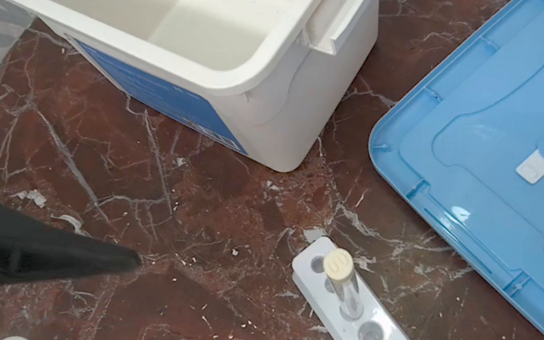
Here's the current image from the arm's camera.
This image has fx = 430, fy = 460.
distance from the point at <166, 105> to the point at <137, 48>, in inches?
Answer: 5.3 in
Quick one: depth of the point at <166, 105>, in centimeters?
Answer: 44.3 cm
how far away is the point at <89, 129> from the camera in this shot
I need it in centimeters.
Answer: 54.1 cm
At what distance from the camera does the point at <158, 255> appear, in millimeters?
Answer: 436 mm
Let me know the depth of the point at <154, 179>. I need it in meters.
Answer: 0.479 m
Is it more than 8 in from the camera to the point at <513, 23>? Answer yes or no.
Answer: yes
